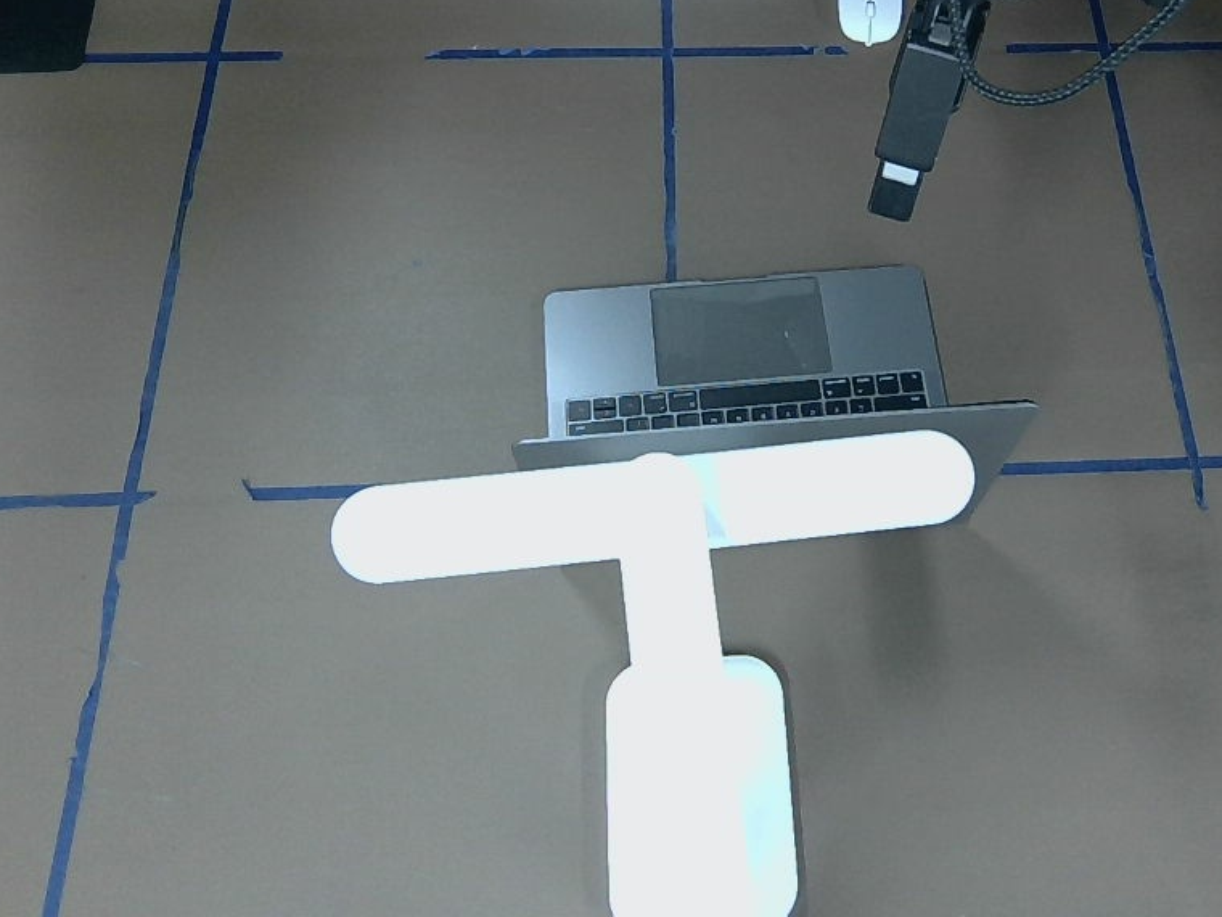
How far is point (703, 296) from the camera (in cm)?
88.5
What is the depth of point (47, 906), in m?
0.703
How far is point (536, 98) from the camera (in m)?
0.975
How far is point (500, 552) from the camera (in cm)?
46.8
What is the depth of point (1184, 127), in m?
0.990
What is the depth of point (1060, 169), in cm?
96.6
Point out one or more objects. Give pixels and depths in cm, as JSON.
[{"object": "grey laptop", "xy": [642, 370], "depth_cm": 86.1}, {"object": "white desk lamp", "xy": [703, 744], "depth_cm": 43.5}]
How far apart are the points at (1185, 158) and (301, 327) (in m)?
0.758
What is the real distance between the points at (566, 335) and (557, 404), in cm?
5.9
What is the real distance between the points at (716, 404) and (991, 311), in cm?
24.1
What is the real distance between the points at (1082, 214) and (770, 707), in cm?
49.1
